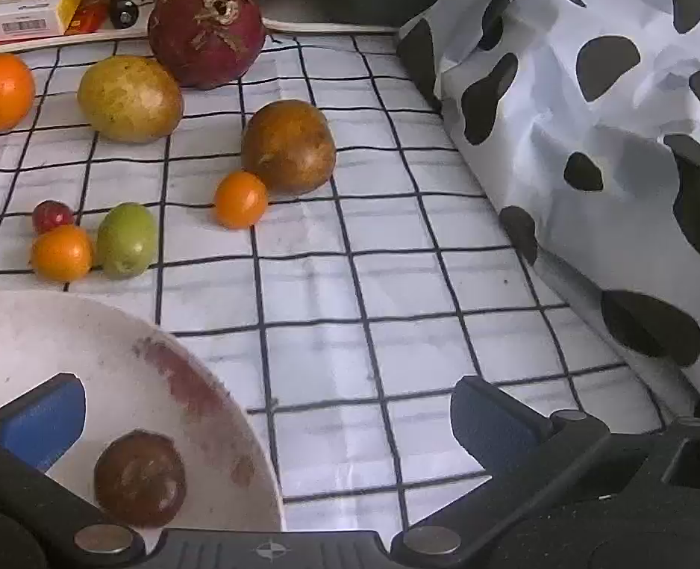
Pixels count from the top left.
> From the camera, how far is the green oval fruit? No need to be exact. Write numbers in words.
Two hundred thirty-seven millimetres.
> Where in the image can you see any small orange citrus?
(62, 252)
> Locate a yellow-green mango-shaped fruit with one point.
(130, 98)
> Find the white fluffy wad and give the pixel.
Not in the image.
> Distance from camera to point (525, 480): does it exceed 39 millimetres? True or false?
True.
